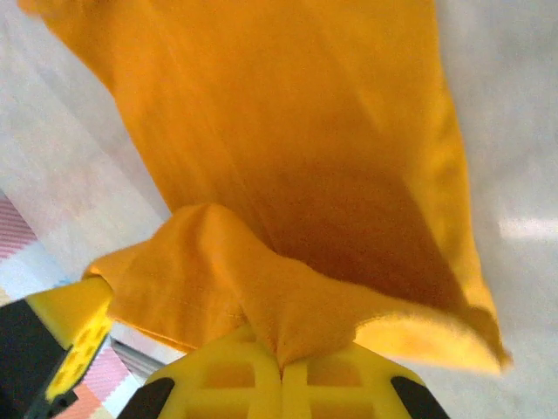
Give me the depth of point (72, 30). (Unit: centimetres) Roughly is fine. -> Approximately 21 cm.
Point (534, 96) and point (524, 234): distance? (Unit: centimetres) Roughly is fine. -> Looks like 6 cm.
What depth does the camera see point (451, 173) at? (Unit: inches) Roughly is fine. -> I'd estimate 5 in.
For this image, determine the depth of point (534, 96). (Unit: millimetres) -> Depth: 112 mm.
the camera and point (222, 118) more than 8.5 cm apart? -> Yes
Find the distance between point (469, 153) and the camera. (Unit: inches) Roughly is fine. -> Roughly 5 in from the viewpoint.
